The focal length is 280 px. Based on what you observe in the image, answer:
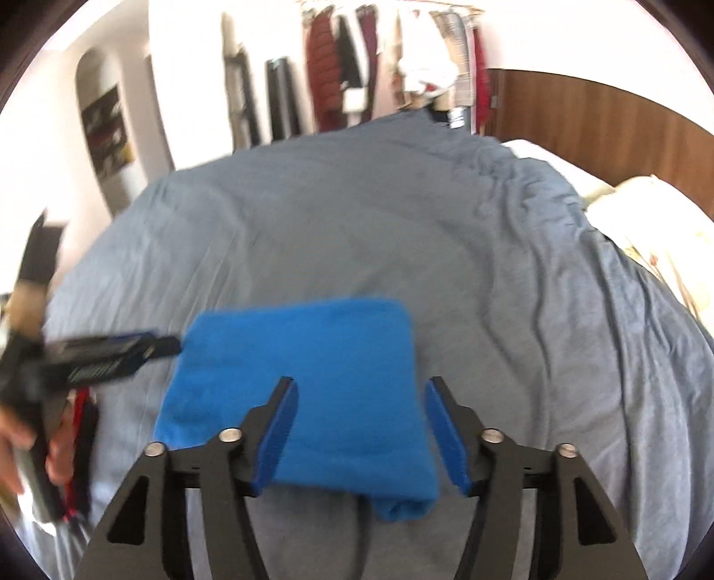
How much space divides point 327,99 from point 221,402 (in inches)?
56.74

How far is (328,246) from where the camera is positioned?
0.443 meters

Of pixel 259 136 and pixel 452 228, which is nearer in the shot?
pixel 452 228

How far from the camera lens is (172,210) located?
2.247 ft

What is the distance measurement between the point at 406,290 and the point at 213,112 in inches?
76.02

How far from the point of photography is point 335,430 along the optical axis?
0.195 metres

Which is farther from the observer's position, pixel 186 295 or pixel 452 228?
pixel 452 228

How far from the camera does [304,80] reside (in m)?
1.214

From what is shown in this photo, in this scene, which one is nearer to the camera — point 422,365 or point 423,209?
point 422,365

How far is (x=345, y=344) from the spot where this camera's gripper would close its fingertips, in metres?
0.127

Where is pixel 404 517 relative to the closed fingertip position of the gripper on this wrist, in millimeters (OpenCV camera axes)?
(34, 129, 38)

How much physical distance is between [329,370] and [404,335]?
0.258 ft

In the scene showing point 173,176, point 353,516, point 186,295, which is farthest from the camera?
point 173,176

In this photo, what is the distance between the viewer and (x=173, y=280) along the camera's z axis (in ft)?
1.359

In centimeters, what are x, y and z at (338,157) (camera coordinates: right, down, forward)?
(-7.5, -50.4, 83.4)

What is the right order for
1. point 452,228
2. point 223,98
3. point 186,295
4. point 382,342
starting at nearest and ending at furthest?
point 382,342 < point 186,295 < point 452,228 < point 223,98

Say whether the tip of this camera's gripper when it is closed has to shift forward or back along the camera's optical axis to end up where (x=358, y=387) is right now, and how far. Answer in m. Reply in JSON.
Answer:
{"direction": "forward", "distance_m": 0.093}

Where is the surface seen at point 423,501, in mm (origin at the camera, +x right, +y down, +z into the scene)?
(46, 142, 160)

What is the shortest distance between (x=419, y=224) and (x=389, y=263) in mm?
136

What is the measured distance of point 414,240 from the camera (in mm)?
443

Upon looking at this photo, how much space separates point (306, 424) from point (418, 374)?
12.4cm

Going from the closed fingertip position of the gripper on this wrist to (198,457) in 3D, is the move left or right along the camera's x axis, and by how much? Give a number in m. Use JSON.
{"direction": "left", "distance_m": 0.049}

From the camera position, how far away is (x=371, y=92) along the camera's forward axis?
108.8 centimetres

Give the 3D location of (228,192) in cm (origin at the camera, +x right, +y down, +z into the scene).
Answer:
(-39.1, -33.9, 70.1)

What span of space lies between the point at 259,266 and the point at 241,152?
1.056 metres

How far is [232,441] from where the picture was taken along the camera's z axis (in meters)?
0.067

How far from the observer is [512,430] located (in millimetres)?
212
